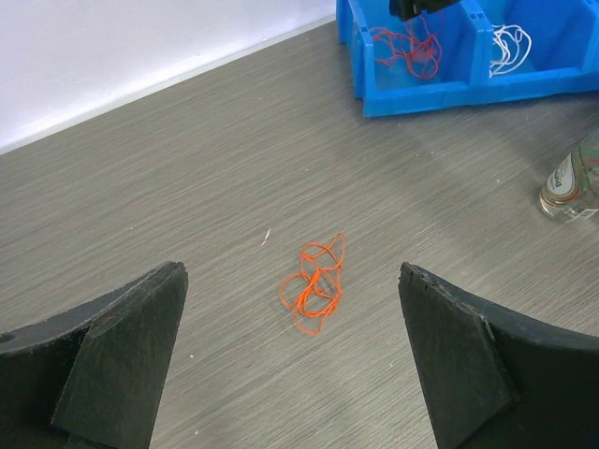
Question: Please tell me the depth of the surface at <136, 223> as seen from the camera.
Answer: 47 centimeters

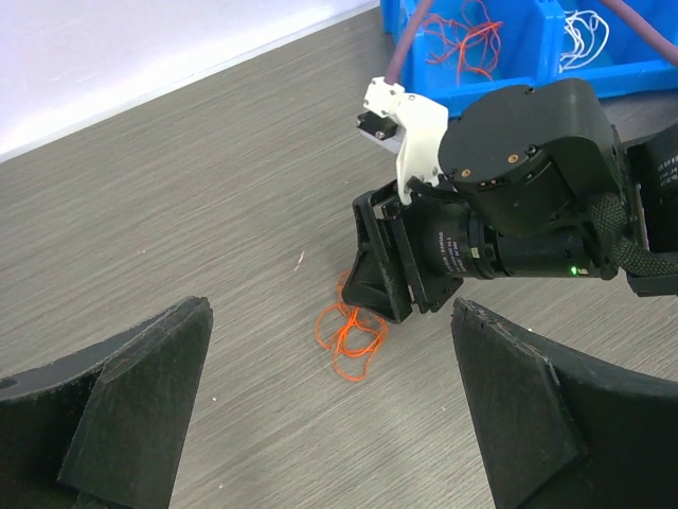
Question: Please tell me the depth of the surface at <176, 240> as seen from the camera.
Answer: 46 centimeters

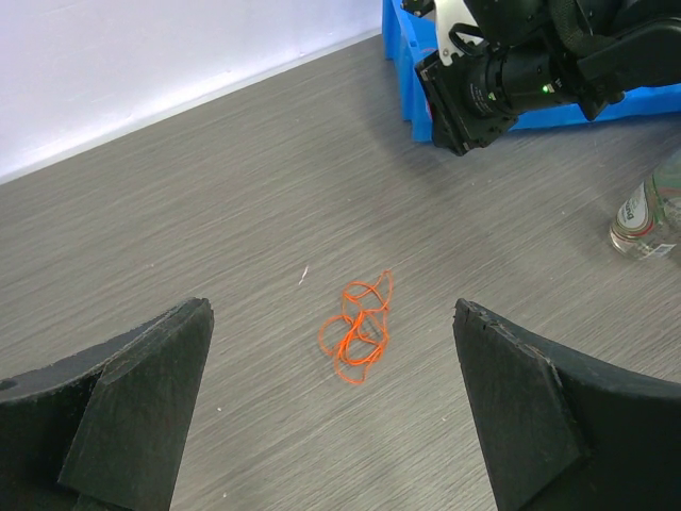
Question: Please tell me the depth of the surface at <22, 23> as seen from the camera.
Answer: 46 centimeters

